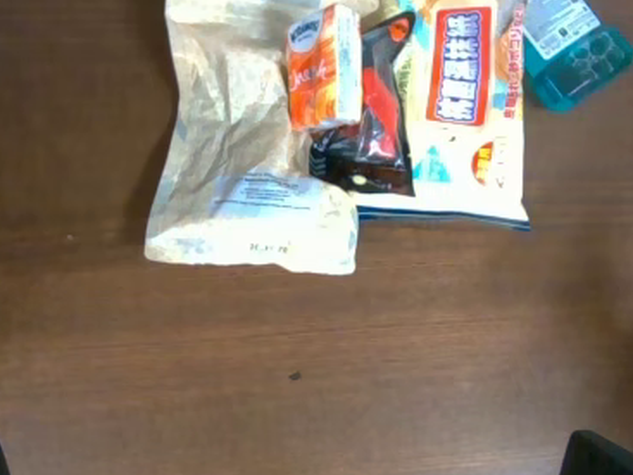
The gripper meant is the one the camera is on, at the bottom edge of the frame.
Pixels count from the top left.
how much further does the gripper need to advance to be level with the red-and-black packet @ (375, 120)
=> The axial distance from the jaws to the red-and-black packet @ (375, 120) is 12.9in.
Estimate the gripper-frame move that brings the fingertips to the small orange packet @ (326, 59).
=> Measured from the fingertips in the tool frame, the small orange packet @ (326, 59) lies 1.0in to the right, 1.3in up and 12.5in forward.
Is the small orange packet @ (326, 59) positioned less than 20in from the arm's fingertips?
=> yes
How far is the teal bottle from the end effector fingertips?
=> The gap from the gripper tips to the teal bottle is around 17.2in.
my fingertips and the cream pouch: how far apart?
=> Distance from the claw tips to the cream pouch is estimated at 12.3in.
